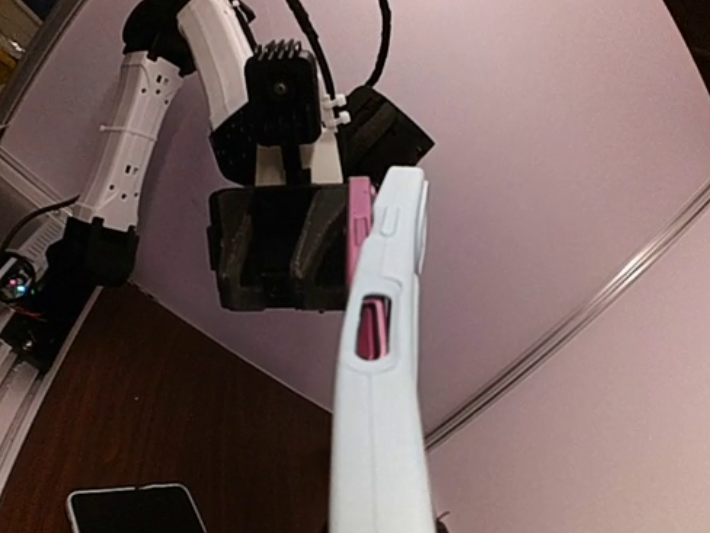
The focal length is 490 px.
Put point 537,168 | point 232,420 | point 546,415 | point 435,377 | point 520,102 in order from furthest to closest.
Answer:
point 435,377 → point 546,415 → point 537,168 → point 520,102 → point 232,420

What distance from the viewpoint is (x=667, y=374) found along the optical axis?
718 mm

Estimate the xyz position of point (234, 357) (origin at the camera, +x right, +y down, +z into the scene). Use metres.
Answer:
(-0.196, 0.146, 0.778)

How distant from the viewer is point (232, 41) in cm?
41.0

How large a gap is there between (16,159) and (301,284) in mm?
699

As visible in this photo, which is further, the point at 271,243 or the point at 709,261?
the point at 709,261

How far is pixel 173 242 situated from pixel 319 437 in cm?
39.3

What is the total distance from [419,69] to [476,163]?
178 millimetres

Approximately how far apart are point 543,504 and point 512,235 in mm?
477

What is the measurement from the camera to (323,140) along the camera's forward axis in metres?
0.273

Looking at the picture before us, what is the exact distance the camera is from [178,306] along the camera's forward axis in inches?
30.30

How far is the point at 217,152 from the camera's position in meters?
0.372

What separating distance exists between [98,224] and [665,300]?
3.045 feet

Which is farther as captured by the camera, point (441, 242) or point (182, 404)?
point (441, 242)

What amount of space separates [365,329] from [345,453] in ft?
0.078

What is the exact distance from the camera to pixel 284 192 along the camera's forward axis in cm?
26.0

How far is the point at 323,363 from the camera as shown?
0.861m

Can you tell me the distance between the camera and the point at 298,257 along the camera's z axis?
0.202 meters

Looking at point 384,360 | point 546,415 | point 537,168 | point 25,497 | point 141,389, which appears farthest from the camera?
point 546,415

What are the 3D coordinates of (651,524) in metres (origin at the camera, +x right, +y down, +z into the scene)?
(0.442, 0.390, 0.579)

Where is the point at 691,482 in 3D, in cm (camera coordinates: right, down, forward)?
(50.3, 32.5, 57.1)

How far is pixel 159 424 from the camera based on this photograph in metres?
0.551

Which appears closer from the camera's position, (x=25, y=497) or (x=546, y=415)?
(x=25, y=497)
